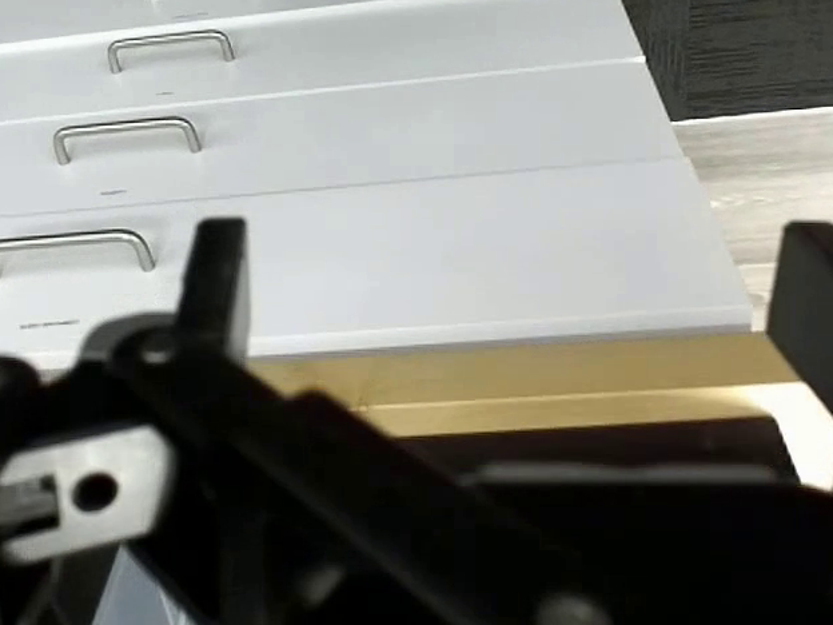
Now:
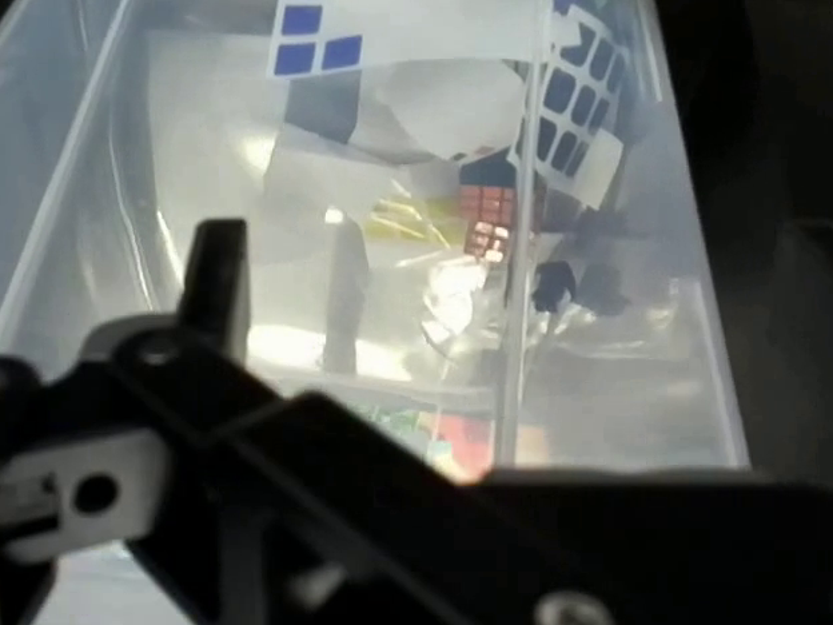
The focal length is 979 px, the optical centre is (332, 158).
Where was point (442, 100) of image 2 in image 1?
out of view
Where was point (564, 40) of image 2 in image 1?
hidden
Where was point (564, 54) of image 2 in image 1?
hidden
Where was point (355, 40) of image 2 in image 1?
hidden
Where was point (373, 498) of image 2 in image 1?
on the gripper
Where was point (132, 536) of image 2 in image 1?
on the gripper
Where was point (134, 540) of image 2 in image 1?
on the gripper
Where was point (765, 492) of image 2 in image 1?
on the gripper
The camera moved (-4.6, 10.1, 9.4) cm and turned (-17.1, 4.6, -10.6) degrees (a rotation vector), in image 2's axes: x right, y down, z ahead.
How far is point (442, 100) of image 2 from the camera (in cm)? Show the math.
Same point in image 1: out of view, so can't triangulate
Estimated depth ≈ 35.5 cm
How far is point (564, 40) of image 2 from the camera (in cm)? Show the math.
Same point in image 1: hidden, so can't triangulate
Estimated depth ≈ 34.8 cm
